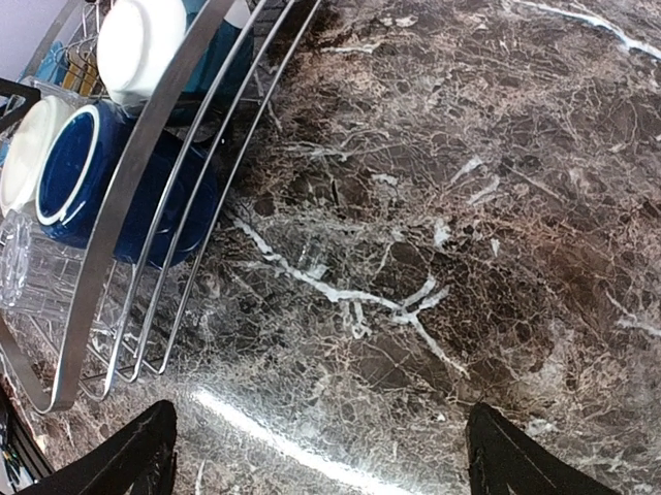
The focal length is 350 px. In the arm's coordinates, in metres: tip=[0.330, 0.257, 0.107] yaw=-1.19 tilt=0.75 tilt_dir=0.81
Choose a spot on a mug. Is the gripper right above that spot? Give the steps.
Mug: at (86, 152)
Where the gripper would land: (386, 380)
Offset right in the picture ≈ -0.125 m
Offset up in the picture ≈ 0.111 m
Picture right, in the arm's axes = (cos(yaw), sin(yaw)) = (cos(-1.19), sin(-1.19)) = (0.372, -0.928)
Picture up, in the arm's axes = (-sin(yaw), cos(yaw)) = (0.928, 0.372)
Move = offset right × picture right + offset up × picture up = -0.125 × (0.372, -0.928) + 0.111 × (0.928, 0.372) = (0.057, 0.157) m
Target = tip + move = (0.330, 0.257) + (0.057, 0.157) = (0.387, 0.414) m
Distance to move = √(0.057² + 0.157²) = 0.167 m
Lined up (within 0.02 m)? 0.167 ≥ 0.02, so no
